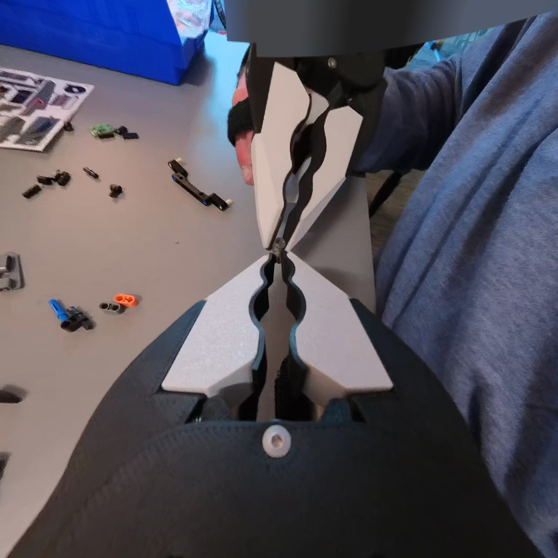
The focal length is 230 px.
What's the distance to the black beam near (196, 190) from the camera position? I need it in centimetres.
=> It's roughly 25.6 centimetres from the lens.
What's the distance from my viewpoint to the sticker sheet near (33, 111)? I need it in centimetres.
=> 27.5 centimetres from the camera.
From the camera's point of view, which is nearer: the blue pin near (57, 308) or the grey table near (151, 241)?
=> Should be the blue pin.
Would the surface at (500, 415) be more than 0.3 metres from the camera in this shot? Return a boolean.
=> false
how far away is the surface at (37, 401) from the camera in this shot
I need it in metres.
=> Maybe 0.157 metres.
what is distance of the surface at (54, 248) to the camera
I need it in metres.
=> Around 0.207 metres.
